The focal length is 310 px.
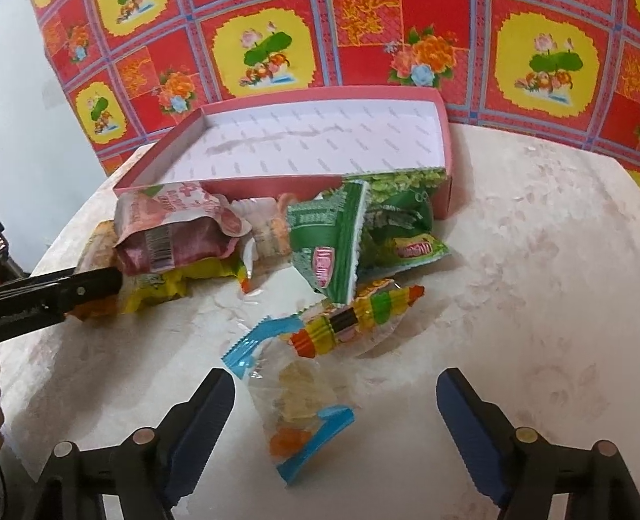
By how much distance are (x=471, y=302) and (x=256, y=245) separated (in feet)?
0.39

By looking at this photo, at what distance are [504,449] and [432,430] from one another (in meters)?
0.06

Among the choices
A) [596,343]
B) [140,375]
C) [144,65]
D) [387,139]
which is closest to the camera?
[596,343]

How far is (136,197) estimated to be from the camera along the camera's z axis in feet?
0.51

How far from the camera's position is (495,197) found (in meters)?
0.20

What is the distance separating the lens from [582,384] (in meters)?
0.10

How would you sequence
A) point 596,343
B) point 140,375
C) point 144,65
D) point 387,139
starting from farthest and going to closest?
1. point 144,65
2. point 387,139
3. point 140,375
4. point 596,343

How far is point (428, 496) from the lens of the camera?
0.294ft

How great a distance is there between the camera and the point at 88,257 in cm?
16.2

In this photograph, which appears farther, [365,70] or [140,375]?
[365,70]

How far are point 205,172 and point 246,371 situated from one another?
0.21 m

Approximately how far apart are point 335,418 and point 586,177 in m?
0.29

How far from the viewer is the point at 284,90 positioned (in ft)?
1.03

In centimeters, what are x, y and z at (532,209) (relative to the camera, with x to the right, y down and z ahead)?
(14.8, -3.9, 18.1)

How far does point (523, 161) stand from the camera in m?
0.22

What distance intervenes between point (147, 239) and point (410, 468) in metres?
0.15

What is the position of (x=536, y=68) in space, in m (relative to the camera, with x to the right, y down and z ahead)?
(0.206, -0.196, 0.207)

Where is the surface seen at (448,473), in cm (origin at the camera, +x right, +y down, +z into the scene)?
(5.0, 8.3, 9.4)

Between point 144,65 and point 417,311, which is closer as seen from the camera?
point 417,311

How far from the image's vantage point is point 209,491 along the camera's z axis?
102mm

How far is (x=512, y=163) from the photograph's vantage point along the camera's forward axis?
0.22 m

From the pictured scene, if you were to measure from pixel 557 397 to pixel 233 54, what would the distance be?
1.325 ft

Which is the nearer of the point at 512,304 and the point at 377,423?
the point at 377,423
